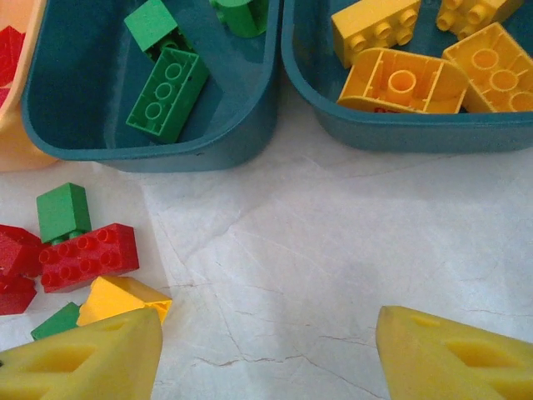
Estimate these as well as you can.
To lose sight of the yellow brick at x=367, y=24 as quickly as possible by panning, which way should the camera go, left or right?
left
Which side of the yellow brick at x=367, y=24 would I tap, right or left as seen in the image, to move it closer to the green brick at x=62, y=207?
right
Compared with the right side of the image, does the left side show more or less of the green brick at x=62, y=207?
more
